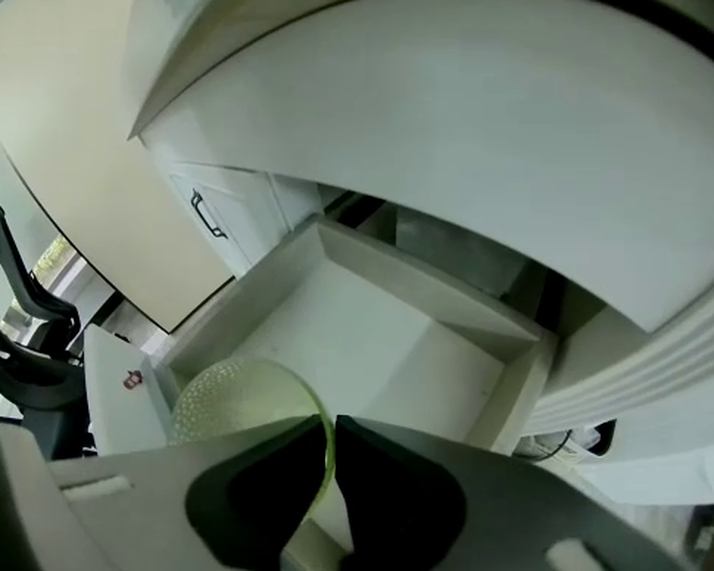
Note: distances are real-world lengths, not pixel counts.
* **direct distance the spot at pixel (326, 440)–the spot at pixel (330, 178):** 14.9cm
* **depth at the spot at pixel (483, 302):** 16.0cm
* **the open white drawer at (371, 333) distance from viewpoint:** 21.7cm
